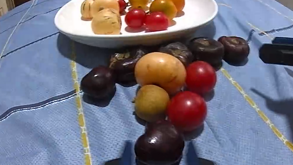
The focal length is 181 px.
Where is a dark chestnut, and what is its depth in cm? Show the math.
Location: (159, 143)
Opposite edges: (143, 134), (180, 159)
Apparent span = √((180 − 143)² + (159 − 134)²) = 45 px
True span ≈ 3.0 cm
Depth = focal length × true span ÷ apparent span = 181 × 3.0 ÷ 45 = 12.1 cm
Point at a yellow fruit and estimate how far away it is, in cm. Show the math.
Location: (160, 72)
Opposite edges: (136, 64), (185, 79)
Apparent span = √((185 − 136)² + (79 − 64)²) = 51 px
True span ≈ 4.3 cm
Depth = focal length × true span ÷ apparent span = 181 × 4.3 ÷ 51 = 15.3 cm
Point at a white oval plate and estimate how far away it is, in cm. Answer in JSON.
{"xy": [199, 4], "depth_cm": 28.0}
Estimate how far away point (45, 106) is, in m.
0.159
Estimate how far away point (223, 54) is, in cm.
18.7
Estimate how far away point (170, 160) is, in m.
0.113
